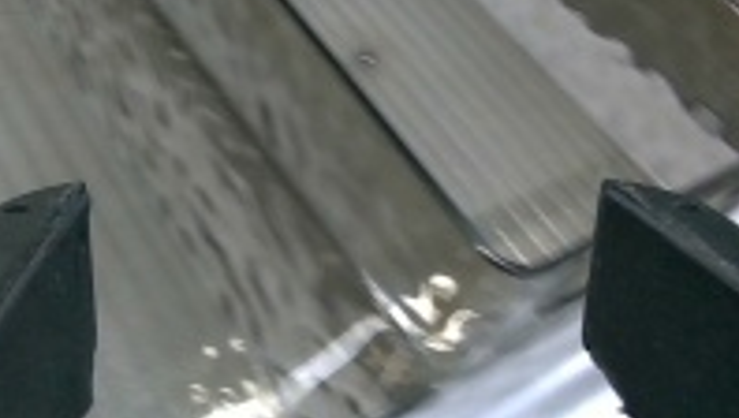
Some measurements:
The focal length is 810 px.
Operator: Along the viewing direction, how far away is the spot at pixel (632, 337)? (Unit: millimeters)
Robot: 99 mm
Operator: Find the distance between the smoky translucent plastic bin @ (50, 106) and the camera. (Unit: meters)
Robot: 0.270 m
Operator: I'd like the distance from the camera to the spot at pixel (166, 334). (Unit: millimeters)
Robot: 232 mm
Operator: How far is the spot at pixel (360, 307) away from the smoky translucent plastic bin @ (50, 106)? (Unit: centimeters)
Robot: 15.5 cm
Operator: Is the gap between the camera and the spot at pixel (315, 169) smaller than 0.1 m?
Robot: nope
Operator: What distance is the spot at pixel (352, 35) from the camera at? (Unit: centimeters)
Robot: 33.7 cm
